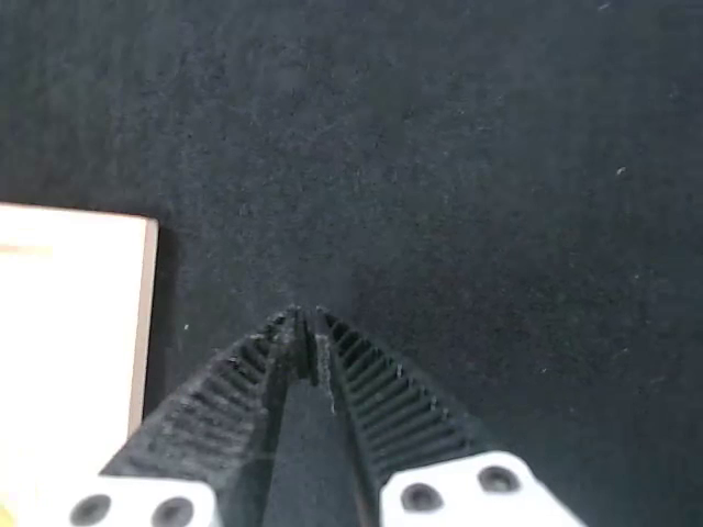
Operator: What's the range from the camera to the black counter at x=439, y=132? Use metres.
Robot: Approximately 0.145 meters.
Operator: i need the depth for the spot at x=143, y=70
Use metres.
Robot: Approximately 0.146 meters.
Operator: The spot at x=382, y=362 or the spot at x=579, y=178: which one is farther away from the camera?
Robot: The spot at x=579, y=178.
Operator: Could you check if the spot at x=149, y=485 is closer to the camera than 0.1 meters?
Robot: Yes.
